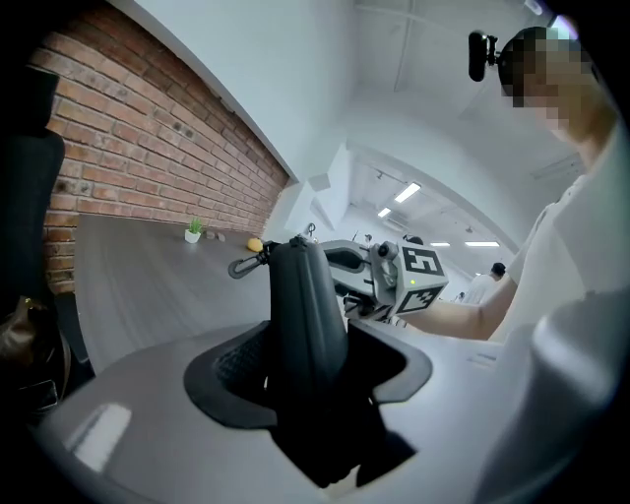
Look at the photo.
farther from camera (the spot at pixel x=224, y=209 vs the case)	The spot at pixel x=224, y=209.
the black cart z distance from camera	Not in frame.
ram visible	No.
